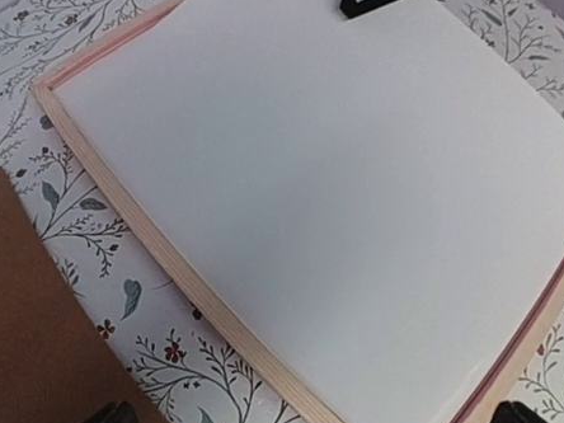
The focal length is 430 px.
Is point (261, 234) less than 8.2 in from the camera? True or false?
false
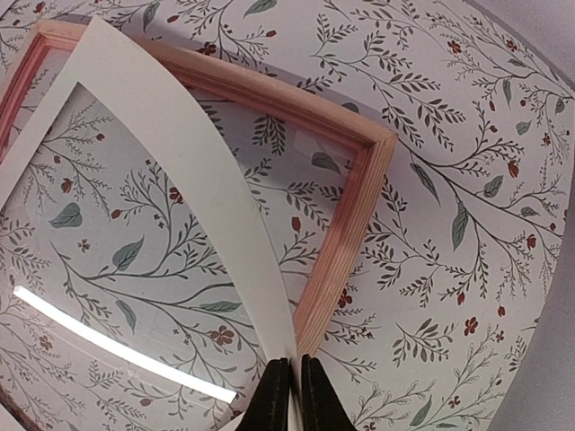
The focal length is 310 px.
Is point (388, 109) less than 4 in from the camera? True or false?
false
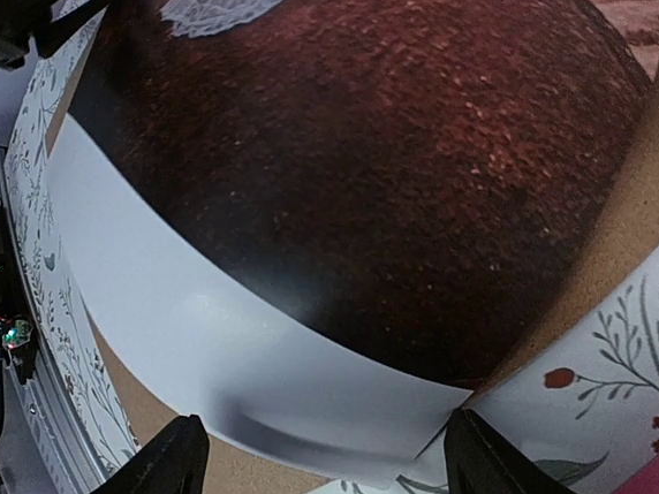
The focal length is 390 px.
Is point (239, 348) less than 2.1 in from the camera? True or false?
false
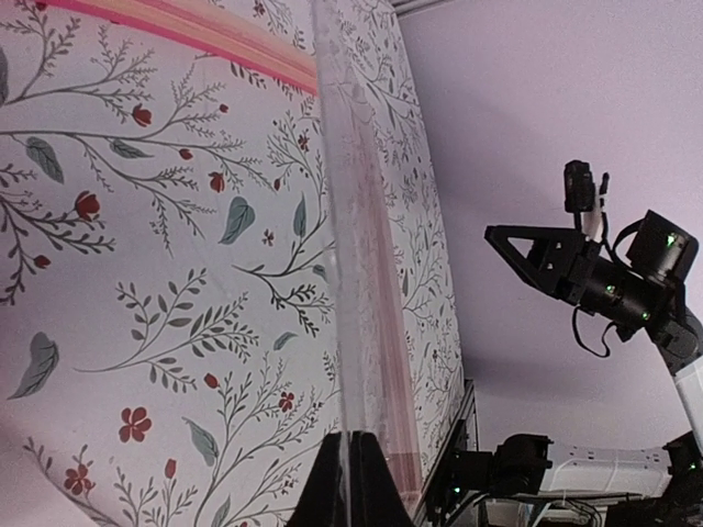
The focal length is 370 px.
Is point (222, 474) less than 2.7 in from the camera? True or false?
false
